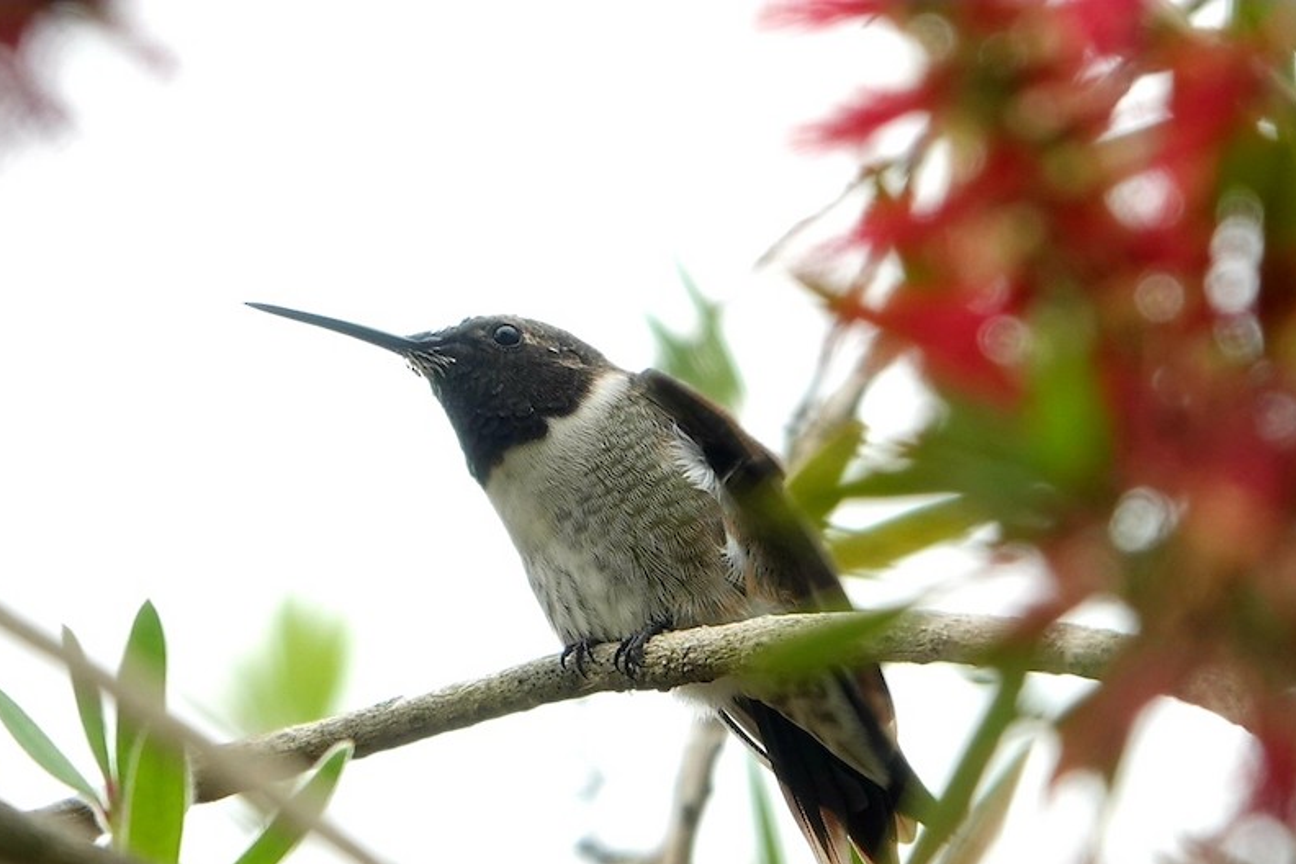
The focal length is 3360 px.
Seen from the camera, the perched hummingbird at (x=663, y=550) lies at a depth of 33.3 cm.
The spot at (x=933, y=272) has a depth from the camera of 16.1 cm.
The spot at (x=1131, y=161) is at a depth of 16.1 cm.
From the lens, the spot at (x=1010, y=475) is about 15.9 cm away.
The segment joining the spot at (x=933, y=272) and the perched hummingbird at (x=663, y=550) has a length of 17.3 cm.
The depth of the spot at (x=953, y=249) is 16.1 cm.
